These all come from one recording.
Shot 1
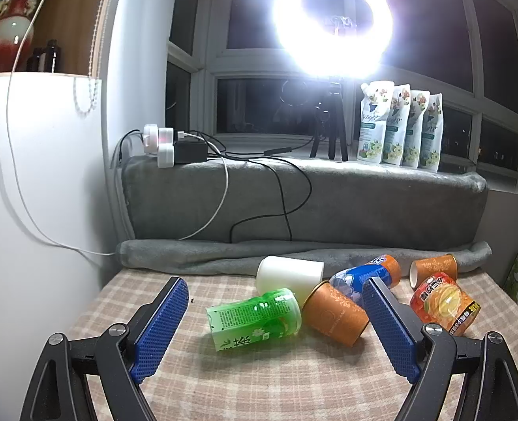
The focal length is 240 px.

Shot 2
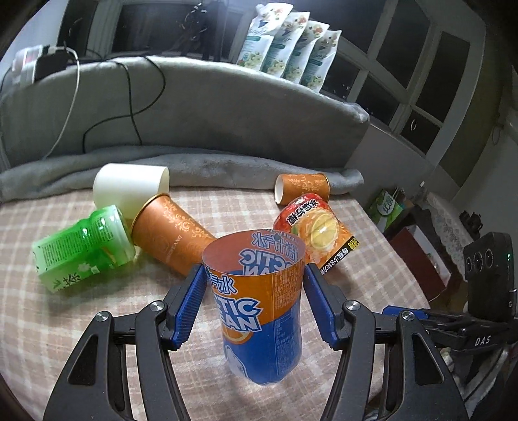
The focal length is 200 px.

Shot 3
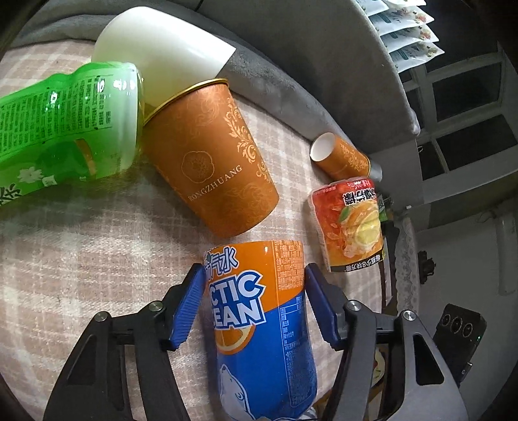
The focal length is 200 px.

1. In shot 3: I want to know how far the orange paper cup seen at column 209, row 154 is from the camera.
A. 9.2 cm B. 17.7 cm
A.
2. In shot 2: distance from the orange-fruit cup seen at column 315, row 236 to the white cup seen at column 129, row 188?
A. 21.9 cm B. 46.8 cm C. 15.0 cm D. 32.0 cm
A.
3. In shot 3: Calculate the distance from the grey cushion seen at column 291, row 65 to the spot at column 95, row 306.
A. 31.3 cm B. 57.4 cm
A.
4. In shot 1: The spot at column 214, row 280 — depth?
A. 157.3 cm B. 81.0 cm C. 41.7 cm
C.
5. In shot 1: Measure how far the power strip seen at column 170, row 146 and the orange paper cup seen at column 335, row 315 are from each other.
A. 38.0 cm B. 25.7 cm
A.
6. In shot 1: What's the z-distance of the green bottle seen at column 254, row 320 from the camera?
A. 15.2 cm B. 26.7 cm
B.
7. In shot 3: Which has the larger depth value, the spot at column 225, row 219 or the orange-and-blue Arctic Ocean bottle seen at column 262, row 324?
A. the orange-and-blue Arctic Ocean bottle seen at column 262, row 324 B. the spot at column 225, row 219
B.
